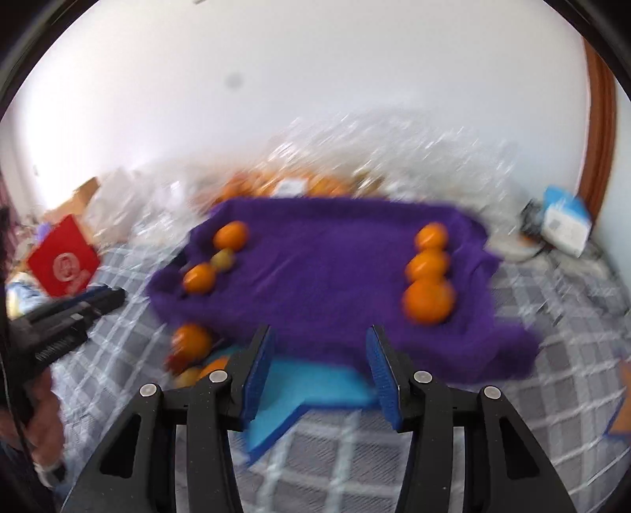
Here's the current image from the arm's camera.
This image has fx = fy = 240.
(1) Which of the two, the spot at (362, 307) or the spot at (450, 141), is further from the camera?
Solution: spot at (450, 141)
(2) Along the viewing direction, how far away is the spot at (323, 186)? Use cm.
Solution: 35.9
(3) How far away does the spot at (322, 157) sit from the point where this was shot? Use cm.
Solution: 38.0
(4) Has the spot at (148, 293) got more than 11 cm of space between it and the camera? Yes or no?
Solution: Yes
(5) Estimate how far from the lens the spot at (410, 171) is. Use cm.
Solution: 32.4
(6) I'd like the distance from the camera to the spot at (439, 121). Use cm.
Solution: 32.5
